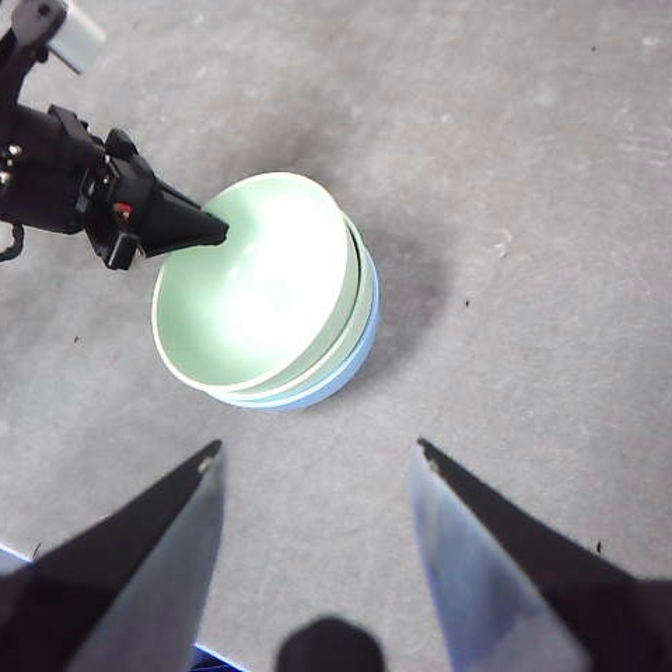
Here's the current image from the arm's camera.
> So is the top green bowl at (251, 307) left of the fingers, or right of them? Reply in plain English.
The answer is left.
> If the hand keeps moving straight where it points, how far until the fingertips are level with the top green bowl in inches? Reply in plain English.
Approximately 11.4 in.
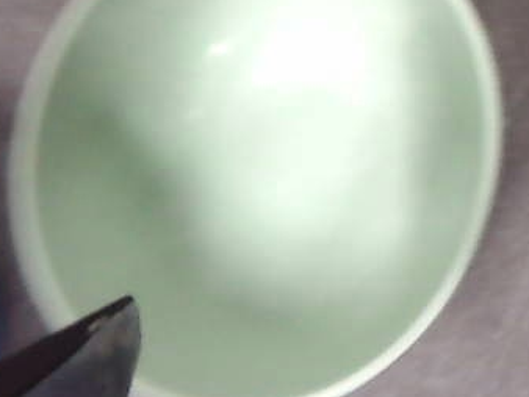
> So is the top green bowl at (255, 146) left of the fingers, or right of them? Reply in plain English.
The answer is left.
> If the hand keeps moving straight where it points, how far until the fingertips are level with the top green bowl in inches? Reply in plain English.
Approximately 4.8 in.
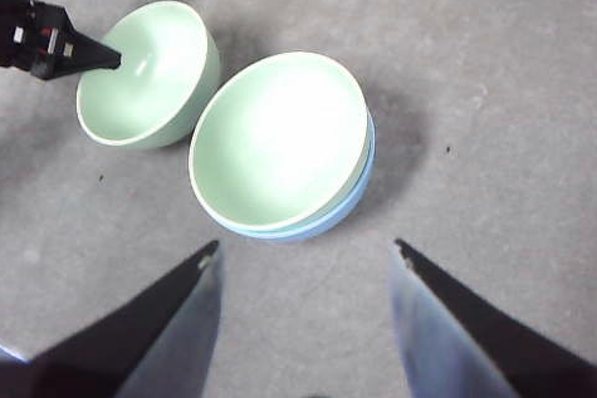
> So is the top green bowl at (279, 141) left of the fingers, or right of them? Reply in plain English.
The answer is left.
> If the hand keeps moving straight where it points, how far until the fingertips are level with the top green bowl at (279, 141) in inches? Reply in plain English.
Approximately 12.0 in.
